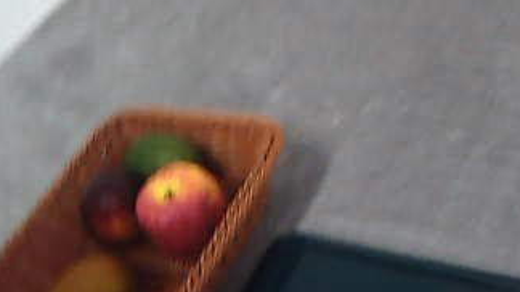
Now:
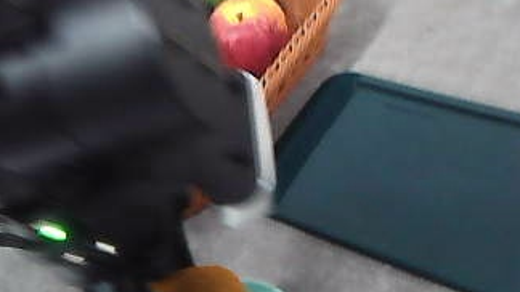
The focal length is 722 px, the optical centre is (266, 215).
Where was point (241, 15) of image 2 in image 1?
[171, 193]
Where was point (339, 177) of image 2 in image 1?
out of view
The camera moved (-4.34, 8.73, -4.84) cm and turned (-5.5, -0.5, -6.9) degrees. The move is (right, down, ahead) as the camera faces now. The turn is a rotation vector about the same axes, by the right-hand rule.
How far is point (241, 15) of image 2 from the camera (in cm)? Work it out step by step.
Match in image 1: (171, 193)
Lens distortion: small
Without the rotation = (171, 193) rotated by (5.5, 0.5, 6.9) degrees = (184, 112)
Shift in y = 112 - 15 = 97 px
Pixels from centre = 112 - 215 = -103 px
Depth = (focal length × move down - pixels from centre × move ahead) / shift = (722 × 8.73 - (-103) × (-4.84)) / 97 = (6303.06 - 498.52) / 97 = 5804.54 / 97 = 59.8 cm
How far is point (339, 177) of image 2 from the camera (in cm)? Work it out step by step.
Match in image 1: out of view, so can't triangulate
Estimated depth ≈ 56.4 cm
